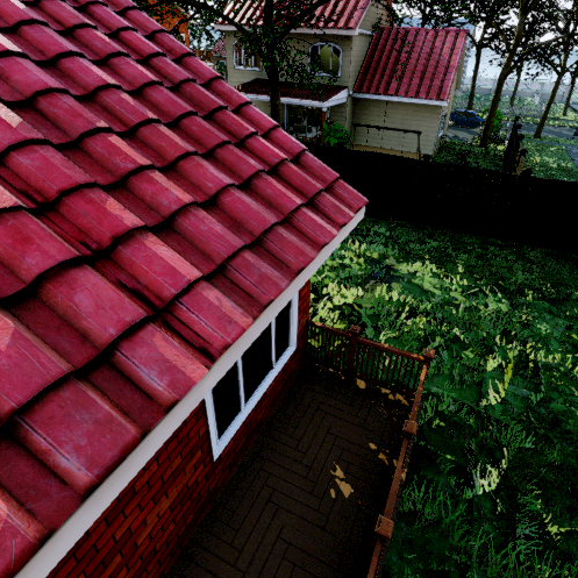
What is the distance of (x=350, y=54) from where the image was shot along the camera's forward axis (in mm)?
18593

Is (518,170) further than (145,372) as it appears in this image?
Yes

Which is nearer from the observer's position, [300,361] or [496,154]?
[300,361]

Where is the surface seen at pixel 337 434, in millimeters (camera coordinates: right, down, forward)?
(710, 2017, 5387)

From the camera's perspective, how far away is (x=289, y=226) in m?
3.72

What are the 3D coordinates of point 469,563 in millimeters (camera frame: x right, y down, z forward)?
(2264, 3389, 4786)

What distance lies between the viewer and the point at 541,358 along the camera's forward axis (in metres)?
7.60

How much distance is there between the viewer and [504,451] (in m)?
5.94

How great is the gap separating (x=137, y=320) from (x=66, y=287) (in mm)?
428

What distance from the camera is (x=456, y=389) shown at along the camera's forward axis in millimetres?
7003

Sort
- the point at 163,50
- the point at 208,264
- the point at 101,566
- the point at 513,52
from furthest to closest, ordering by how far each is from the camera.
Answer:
the point at 513,52
the point at 163,50
the point at 101,566
the point at 208,264

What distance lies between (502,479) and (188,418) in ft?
15.9

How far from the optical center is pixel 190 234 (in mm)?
2959

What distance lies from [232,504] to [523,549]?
3.71 metres

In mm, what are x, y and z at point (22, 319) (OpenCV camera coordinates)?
(-1405, 148, 2109)

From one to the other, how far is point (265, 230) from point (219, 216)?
16.8 inches

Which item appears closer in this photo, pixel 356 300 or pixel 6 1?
pixel 6 1

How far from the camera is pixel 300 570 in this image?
13.5 feet

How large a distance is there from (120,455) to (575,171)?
25.5 meters

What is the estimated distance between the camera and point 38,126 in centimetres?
293

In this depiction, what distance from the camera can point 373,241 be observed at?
39.7 feet

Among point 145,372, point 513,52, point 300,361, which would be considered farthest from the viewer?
point 513,52

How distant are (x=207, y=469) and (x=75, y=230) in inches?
117
